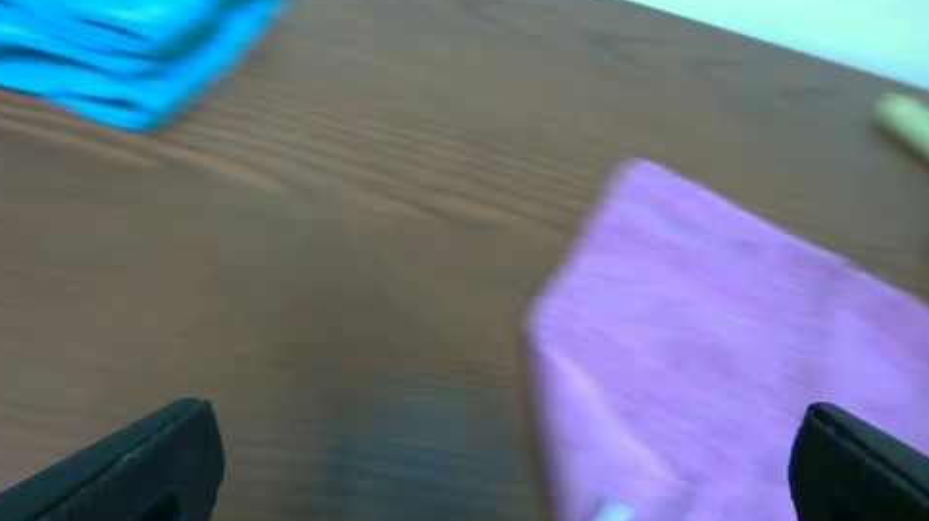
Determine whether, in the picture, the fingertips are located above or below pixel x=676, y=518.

Above

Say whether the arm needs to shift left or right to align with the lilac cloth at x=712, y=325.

Right

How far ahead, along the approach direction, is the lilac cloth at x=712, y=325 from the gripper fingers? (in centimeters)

20.3 centimeters

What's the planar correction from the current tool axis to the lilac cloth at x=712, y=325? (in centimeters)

Right by 11.4 centimeters / down by 12.9 centimeters

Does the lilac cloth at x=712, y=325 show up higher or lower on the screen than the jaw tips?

Higher

